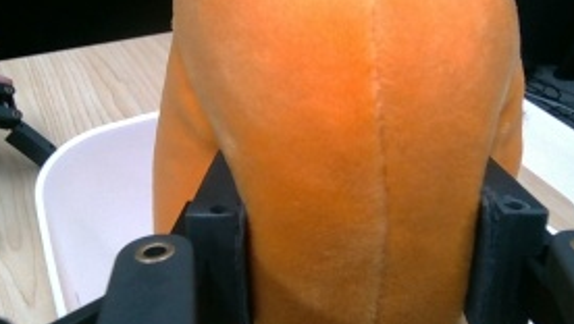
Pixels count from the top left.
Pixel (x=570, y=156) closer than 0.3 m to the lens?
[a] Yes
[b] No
[a] Yes
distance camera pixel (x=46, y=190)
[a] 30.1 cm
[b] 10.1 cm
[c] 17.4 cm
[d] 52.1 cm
[c] 17.4 cm
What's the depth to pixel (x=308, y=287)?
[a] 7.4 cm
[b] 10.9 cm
[a] 7.4 cm
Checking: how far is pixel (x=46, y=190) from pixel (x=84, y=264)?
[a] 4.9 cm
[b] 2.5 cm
[a] 4.9 cm
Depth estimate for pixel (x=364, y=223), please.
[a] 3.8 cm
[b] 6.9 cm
[b] 6.9 cm
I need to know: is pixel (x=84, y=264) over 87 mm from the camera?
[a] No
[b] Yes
[b] Yes
